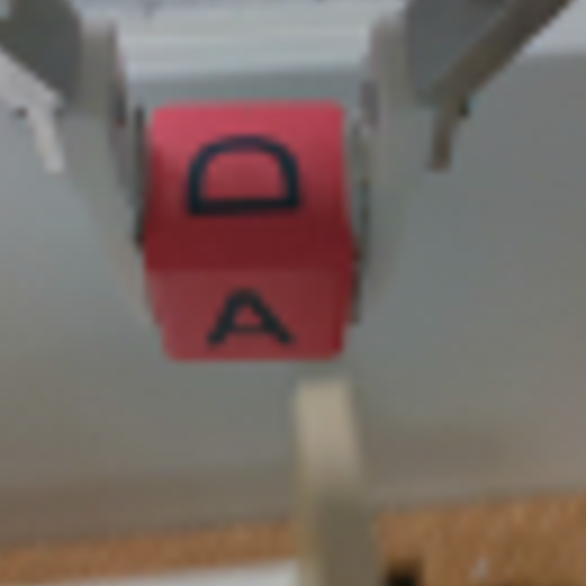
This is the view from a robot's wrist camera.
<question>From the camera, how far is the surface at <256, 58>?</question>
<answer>About 33.3 centimetres from the camera.</answer>
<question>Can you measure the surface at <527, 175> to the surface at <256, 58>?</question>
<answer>~11.8 centimetres</answer>
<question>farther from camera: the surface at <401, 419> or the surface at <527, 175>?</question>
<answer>The surface at <401, 419>, it's more distant.</answer>
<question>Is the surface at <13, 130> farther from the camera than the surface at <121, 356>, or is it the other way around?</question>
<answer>The surface at <121, 356> is further.</answer>
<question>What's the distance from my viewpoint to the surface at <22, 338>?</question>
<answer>Maybe 39.0 centimetres.</answer>
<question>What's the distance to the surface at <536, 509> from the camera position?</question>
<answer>48.6 centimetres from the camera.</answer>
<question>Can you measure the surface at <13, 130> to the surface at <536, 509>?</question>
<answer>Best guess: 31.6 centimetres.</answer>
